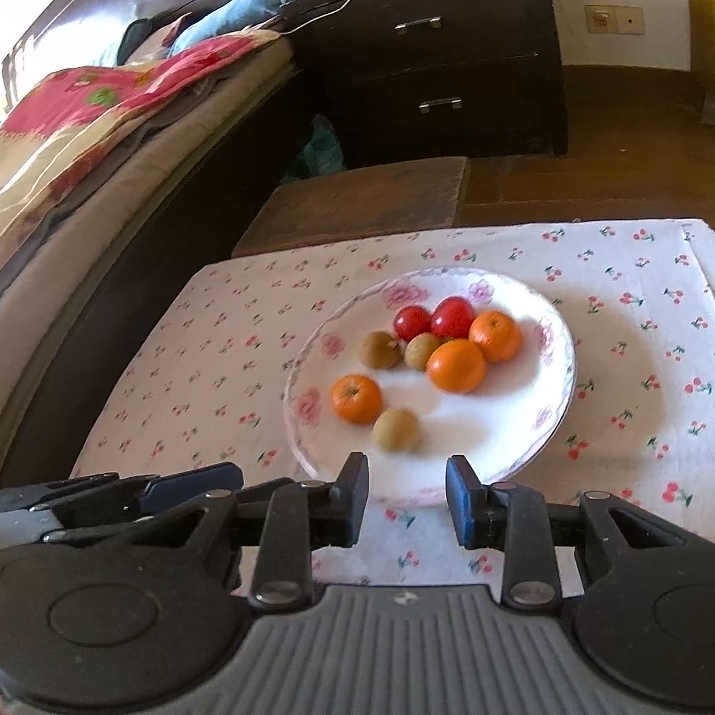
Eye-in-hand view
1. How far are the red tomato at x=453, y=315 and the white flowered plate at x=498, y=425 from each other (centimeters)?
Best guess: 8.1 cm.
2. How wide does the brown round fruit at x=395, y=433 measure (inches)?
Probably around 1.1 in.
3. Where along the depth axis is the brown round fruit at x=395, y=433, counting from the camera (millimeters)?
253 mm from the camera.
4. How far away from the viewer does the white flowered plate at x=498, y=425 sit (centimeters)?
The white flowered plate at x=498, y=425 sits about 25.5 cm away.
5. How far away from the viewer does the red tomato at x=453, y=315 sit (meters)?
I'd estimate 0.289 m.
